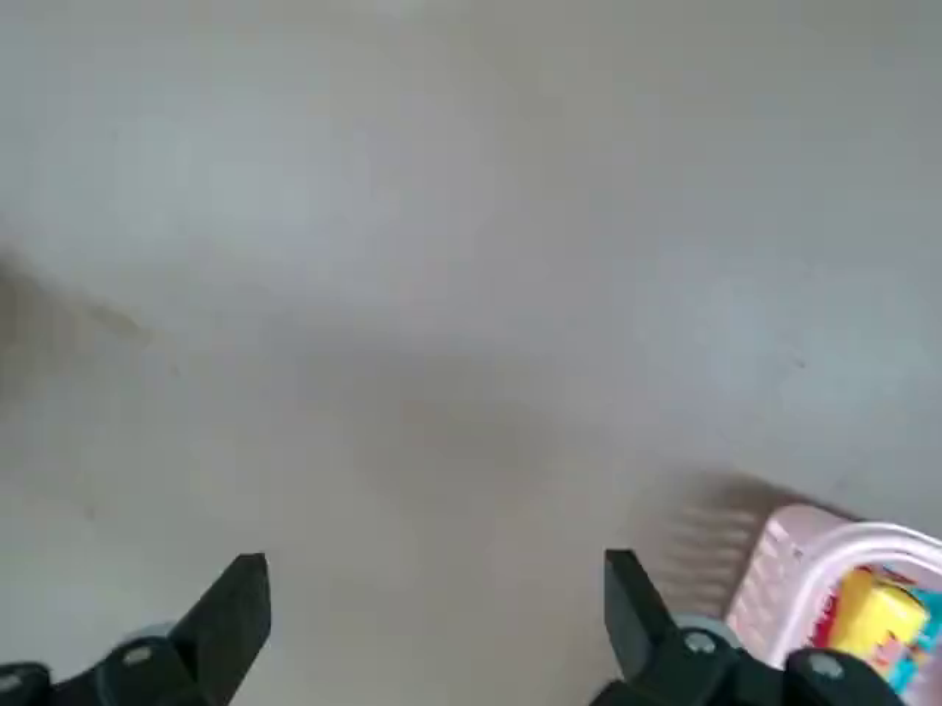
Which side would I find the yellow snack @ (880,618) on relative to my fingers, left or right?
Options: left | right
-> right
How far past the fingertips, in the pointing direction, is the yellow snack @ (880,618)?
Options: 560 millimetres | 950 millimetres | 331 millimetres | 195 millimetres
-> 195 millimetres
